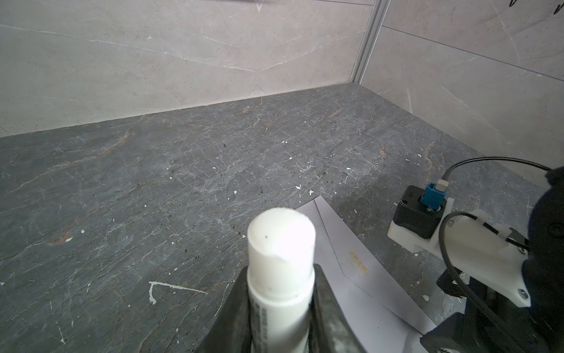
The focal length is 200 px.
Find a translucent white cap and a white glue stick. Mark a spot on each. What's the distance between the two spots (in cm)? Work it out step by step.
Translucent white cap: pixel (292, 226), depth ~ 6.5 cm
White glue stick: pixel (280, 275), depth ~ 5.9 cm
Difference across the image ~ 1.3 cm
Depth difference = 6.5 - 5.9 = 0.6 cm
Straight-line distance = sqrt(difference across the image**2 + depth difference**2) = sqrt(1.3**2 + 0.6**2) = 1.4 cm
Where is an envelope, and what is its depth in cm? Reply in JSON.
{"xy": [388, 322], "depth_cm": 22.9}
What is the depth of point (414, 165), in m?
0.447
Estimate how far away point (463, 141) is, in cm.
59.0
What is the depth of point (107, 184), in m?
0.315
